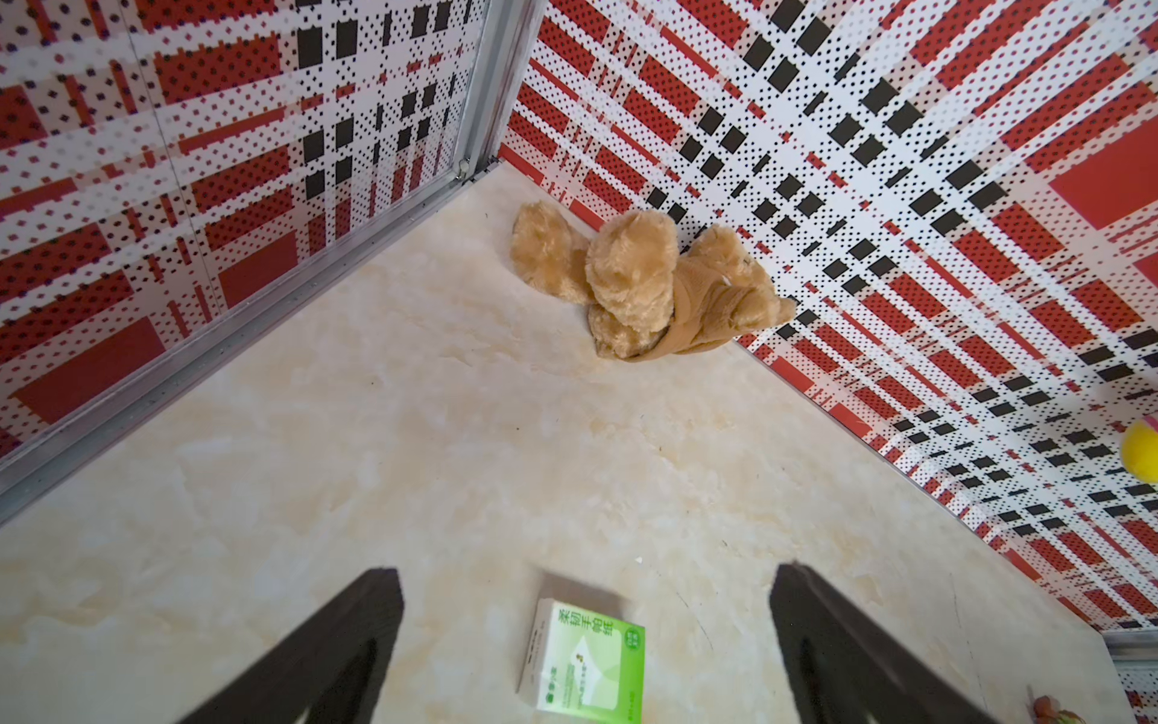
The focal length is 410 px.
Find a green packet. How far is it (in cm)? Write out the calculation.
Location: (581, 680)
Edges: (527, 650), (643, 676)
Size in pixels = sqrt((643 - 527)^2 + (676 - 650)^2) = 119 px
Actual size ≈ 7.8 cm
Distance from the camera = focal length * actual size / size in pixels = 410 * 7.8 / 119 = 26.9 cm
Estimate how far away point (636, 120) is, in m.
0.47
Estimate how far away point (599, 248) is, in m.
0.29
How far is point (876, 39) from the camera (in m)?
0.35
